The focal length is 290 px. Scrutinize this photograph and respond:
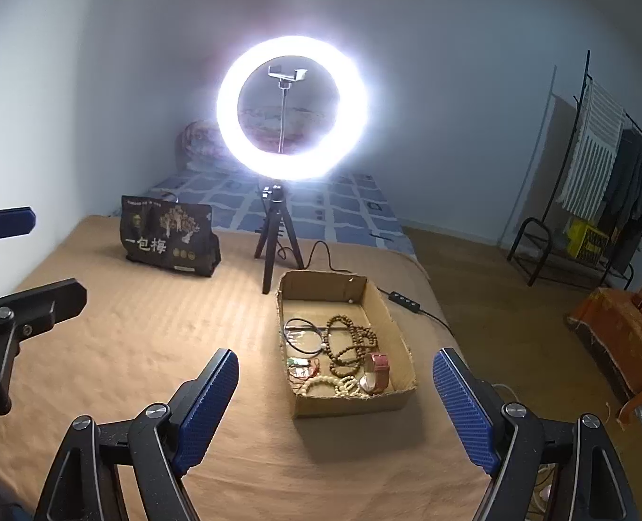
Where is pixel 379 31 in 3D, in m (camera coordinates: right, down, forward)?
(0.319, -1.353, 1.286)

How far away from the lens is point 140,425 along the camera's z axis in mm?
64

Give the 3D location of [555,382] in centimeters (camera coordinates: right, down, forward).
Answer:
(95.2, 48.8, 81.4)

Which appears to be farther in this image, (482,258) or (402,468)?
(482,258)

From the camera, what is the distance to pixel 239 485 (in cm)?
24.1

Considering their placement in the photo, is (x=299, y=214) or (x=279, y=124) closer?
(x=299, y=214)

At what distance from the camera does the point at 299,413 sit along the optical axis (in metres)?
0.324

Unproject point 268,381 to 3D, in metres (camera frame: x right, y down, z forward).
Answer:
(-0.075, 0.169, 0.377)

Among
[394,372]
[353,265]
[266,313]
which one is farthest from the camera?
[353,265]

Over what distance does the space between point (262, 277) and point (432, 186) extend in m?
1.545

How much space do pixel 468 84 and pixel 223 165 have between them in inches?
59.80

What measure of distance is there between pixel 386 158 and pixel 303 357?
5.100 feet

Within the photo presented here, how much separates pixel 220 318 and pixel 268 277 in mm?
133

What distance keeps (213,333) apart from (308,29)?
1689 mm

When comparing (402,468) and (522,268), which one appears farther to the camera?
(522,268)

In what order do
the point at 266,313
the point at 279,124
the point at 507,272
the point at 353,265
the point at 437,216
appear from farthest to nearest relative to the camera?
the point at 437,216 → the point at 507,272 → the point at 279,124 → the point at 353,265 → the point at 266,313

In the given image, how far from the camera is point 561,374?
0.851 meters

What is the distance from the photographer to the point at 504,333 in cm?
107.1

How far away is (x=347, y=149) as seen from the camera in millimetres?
459

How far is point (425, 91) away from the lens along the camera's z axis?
146.3 cm

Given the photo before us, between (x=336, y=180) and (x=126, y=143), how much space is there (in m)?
0.993

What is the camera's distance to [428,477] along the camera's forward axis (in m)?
0.270

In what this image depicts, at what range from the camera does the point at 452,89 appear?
143.4 centimetres
